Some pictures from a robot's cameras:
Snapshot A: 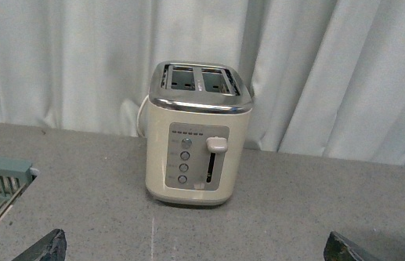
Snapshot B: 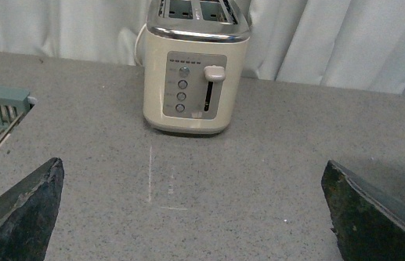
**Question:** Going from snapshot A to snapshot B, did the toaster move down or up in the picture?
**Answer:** up

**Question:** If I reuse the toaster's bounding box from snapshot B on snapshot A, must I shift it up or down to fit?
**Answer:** down

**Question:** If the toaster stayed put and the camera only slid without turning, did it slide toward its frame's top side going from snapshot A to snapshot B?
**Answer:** no

